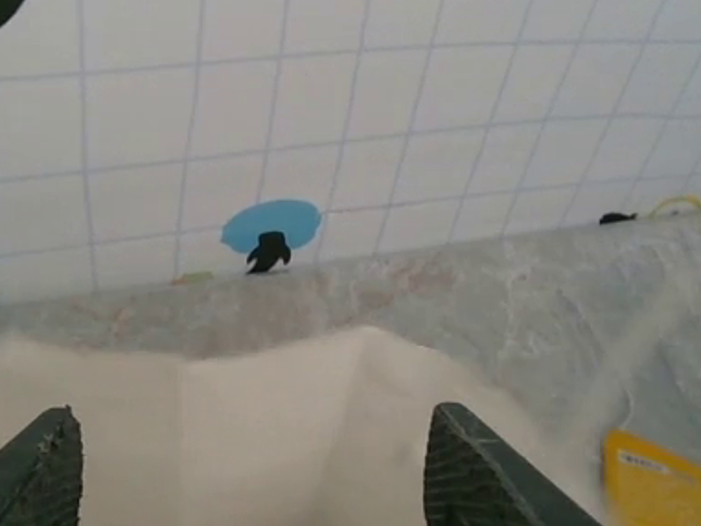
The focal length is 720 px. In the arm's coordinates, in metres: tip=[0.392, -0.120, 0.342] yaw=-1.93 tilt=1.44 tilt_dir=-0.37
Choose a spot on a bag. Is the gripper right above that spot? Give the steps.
Bag: pixel (210, 458)
Spot straight below the gripper: below the image
Gap right in the image ≈ -0.003 m
Gap up in the image ≈ 0.079 m
Image right, in the arm's axes = (cos(yaw), sin(yaw)) = (cos(-1.93), sin(-1.93)) = (-0.352, -0.936)
Image up, in the arm's axes = (-sin(yaw), cos(yaw)) = (0.936, -0.352)
Move = gap right · image right + gap up · image up = -0.003 · (-0.352, -0.936) + 0.079 · (0.936, -0.352) = (0.075, -0.025) m
Goal = tip + move = (0.392, -0.120) + (0.075, -0.025) = (0.467, -0.145) m
Distance to move = √(0.075² + (-0.025)²) = 0.079 m
Lined up (within 0.02 m)? 0.079 ≥ 0.02, so no
